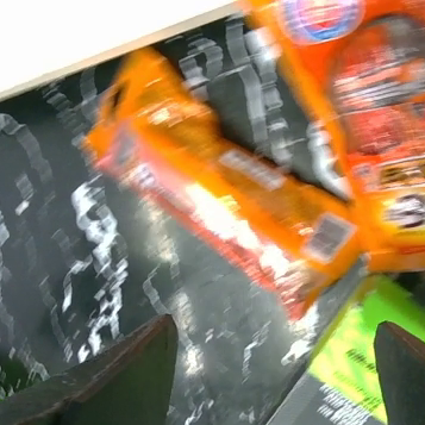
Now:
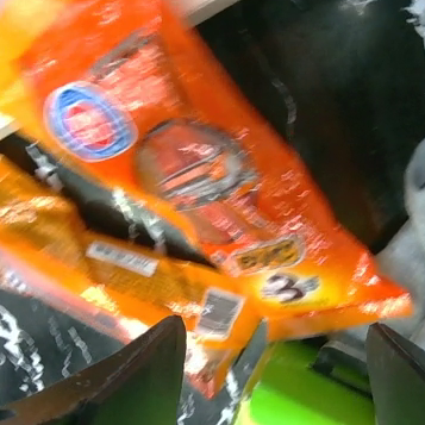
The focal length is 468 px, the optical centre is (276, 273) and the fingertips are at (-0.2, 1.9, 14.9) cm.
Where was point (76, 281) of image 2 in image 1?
[207, 181]
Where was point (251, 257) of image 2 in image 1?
[397, 169]
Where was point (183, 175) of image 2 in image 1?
[374, 75]
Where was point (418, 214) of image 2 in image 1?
out of view
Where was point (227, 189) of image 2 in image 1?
[407, 95]
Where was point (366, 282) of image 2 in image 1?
out of view
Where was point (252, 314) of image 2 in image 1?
[356, 246]
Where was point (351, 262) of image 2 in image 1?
out of view
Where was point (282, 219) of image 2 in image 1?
out of view
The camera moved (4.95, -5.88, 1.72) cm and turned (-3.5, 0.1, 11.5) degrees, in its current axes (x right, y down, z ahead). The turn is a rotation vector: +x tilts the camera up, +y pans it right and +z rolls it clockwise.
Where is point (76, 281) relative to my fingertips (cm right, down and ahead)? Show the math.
Same point in image 1: (207, 181)
Lens distortion: small
With the camera's turn undone = (207, 181) rotated by (3.5, -0.1, -11.5) degrees = (185, 167)
Parallax in y = 167 - 281 = -114 px
Pixels from centre = 167 - 273 = -106 px
Depth = (focal length * move down - pixels from centre * move ahead) / parallax = (468 * (-5.88) - (-106) * 1.72) / (-114) = (-2751.84 - (-182.32)) / (-114) = -2569.52 / (-114) = 22.5 cm
Right of the camera = (x - centre x) * depth / focal length = (76 - 276) * 22.5 / 468 = -9.6 cm
Down from the camera = (y - centre y) * depth / focal length = (281 - 273) * 22.5 / 468 = 0.4 cm
Offset = (right, down, depth) - fingertips = (-9.6, 0.4, 22.5) - (-0.2, 1.9, 14.9) = (-9.4, -1.5, 7.6) cm
Would closing now pinch that exact spot? no
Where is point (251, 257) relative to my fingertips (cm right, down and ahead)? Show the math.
Same point in image 1: (397, 169)
Lens distortion: small
With the camera's turn undone = (397, 169) rotated by (3.5, -0.1, -11.5) degrees = (372, 116)
Parallax in y = 116 - 257 = -141 px
Pixels from centre = 116 - 273 = -157 px
Depth = (focal length * move down - pixels from centre * move ahead) / parallax = (468 * (-5.88) - (-157) * 1.72) / (-141) = (-2751.84 - (-270.04)) / (-141) = -2481.8 / (-141) = 17.6 cm
Right of the camera = (x - centre x) * depth / focal length = (251 - 276) * 17.6 / 468 = -0.9 cm
Down from the camera = (y - centre y) * depth / focal length = (257 - 273) * 17.6 / 468 = -0.6 cm
Offset = (right, down, depth) - fingertips = (-0.9, -0.6, 17.6) - (-0.2, 1.9, 14.9) = (-0.7, -2.5, 2.7) cm
Would closing now pinch that exact spot? no
